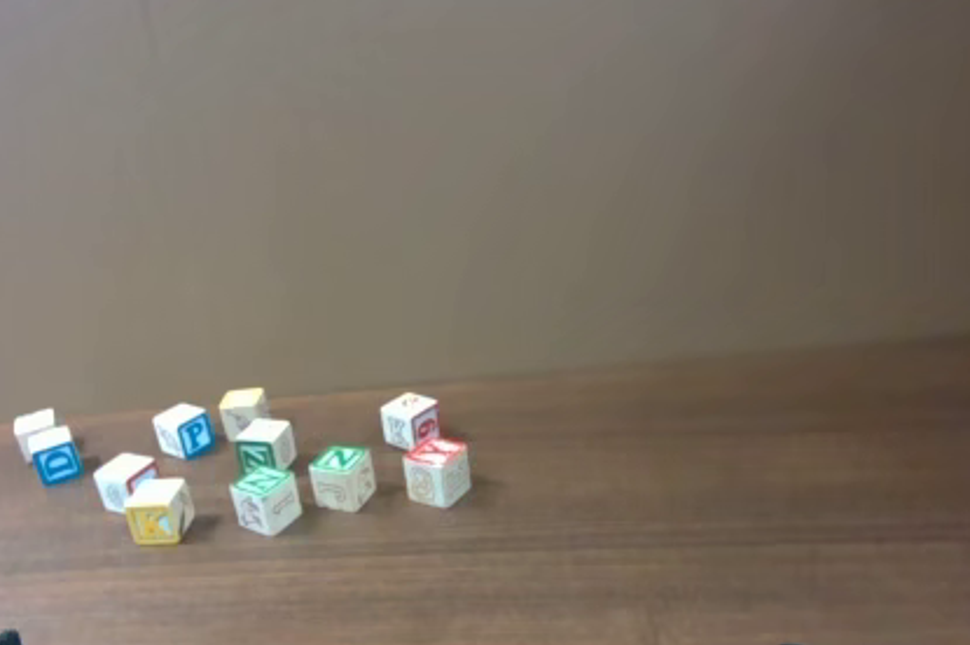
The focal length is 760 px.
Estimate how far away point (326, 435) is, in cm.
57.8
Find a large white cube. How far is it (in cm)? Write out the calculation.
Location: (129, 470)
Opposite edges: (103, 499), (143, 456)
Size in pixels = √((143 - 103)² + (499 - 456)²) = 59 px
Actual size ≈ 3.8 cm
Depth = focal length × actual size / size in pixels = 760 × 3.8 / 59 = 48.9 cm
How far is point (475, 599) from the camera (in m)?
0.386
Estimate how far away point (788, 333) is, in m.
0.597
